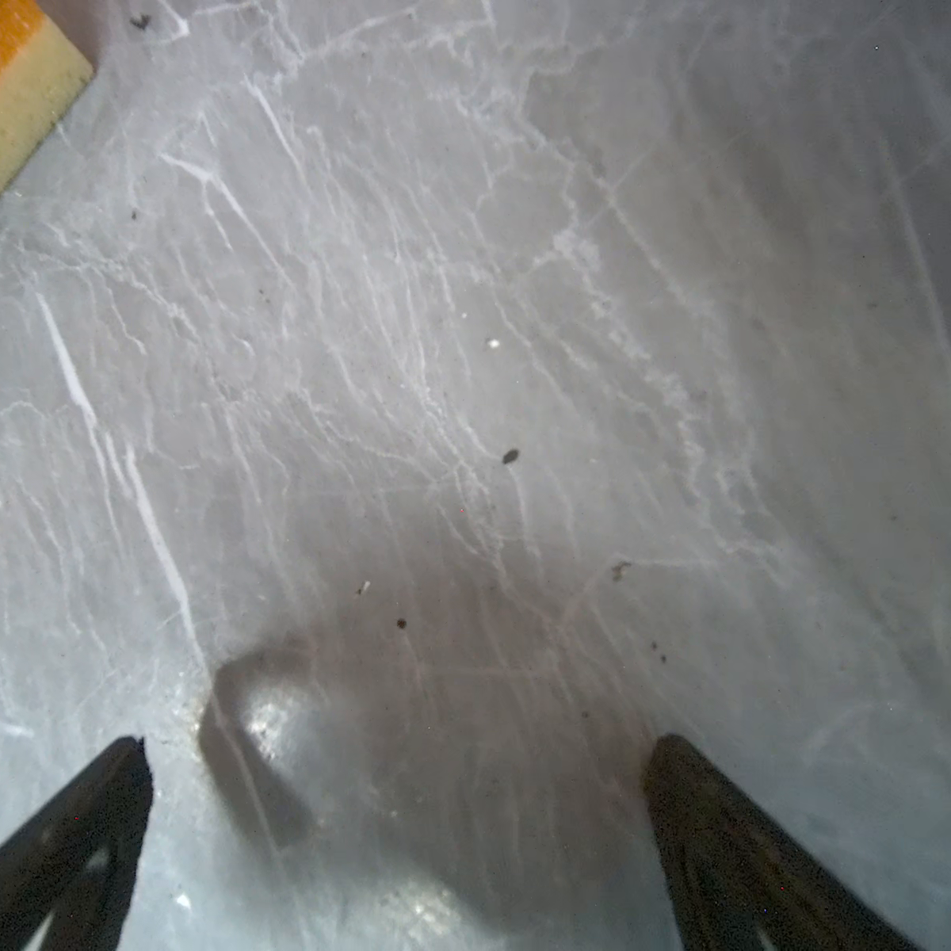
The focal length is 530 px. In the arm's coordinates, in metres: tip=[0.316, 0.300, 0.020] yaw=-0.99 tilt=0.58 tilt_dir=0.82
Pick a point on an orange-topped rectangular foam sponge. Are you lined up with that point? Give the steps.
Orange-topped rectangular foam sponge: pixel (18, 77)
Where the gripper would land: (406, 741)
Gap right in the image ≈ -0.081 m
Gap up in the image ≈ 0.128 m
Image right, in the arm's axes = (cos(yaw), sin(yaw)) = (cos(-0.99), sin(-0.99)) = (0.549, -0.836)
Image up, in the arm's axes = (-sin(yaw), cos(yaw)) = (0.836, 0.549)
Move = gap right × image right + gap up × image up = -0.081 × (0.549, -0.836) + 0.128 × (0.836, 0.549) = (0.063, 0.138) m
Goal = tip + move = (0.316, 0.300) + (0.063, 0.138) = (0.379, 0.438) m
Distance to move = √(0.063² + 0.138²) = 0.152 m
Lined up (within 0.02 m)? 0.152 ≥ 0.02, so no
